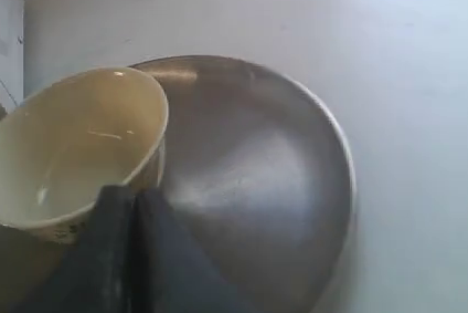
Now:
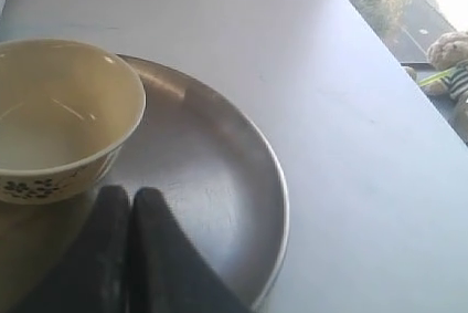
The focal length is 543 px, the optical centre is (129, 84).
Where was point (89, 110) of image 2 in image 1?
[127, 126]
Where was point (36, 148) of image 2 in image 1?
[92, 182]
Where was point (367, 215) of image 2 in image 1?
[434, 117]
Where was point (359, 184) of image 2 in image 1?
[416, 89]
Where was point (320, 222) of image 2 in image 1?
[388, 144]
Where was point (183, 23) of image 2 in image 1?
[192, 7]
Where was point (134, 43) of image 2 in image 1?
[152, 46]
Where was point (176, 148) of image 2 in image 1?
[221, 129]
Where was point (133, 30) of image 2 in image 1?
[147, 34]
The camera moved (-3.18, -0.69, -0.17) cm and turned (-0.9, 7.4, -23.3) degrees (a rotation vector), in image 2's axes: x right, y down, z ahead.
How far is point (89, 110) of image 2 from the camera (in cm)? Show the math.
In image 1: (127, 126)
Lens distortion: small
With the camera's turn undone = (127, 126) rotated by (0.9, -7.4, 23.3) degrees = (43, 100)
Parallax in x = 43 − 89 = -46 px
Pixels from centre = 43 − 129 = -86 px
Depth = (focal length × move right − pixels from centre × move ahead) / parallax = (543 × (-3.18) − (-86) × (-0.17)) / (-46) = (-1726.74 − 14.62) / (-46) = -1741.36 / (-46) = 37.9 cm
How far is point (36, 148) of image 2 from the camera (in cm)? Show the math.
In image 1: (92, 182)
Lens distortion: small
With the camera's turn undone = (92, 182) rotated by (0.9, -7.4, 23.3) degrees = (-12, 138)
Parallax in x = -12 − 36 = -48 px
Pixels from centre = -12 − 129 = -141 px
Depth = (focal length × move right − pixels from centre × move ahead) / parallax = (543 × (-3.18) − (-141) × (-0.17)) / (-48) = (-1726.74 − 23.97) / (-48) = -1750.71 / (-48) = 36.5 cm
